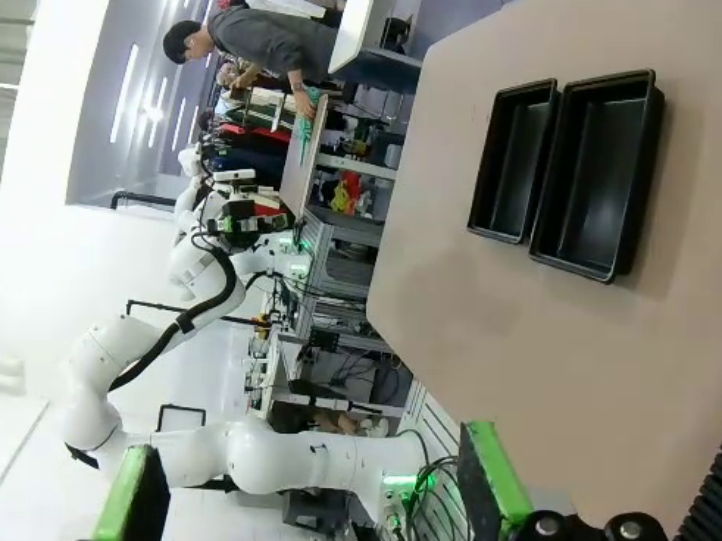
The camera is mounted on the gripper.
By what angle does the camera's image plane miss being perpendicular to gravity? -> 74 deg
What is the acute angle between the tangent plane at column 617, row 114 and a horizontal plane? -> 0 deg
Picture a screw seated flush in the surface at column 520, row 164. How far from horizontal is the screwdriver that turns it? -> 89 deg
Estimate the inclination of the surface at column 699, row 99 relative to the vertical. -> 90 deg
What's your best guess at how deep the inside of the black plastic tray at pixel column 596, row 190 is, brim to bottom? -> 1 inch
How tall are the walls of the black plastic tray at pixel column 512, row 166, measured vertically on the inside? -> 1 inch
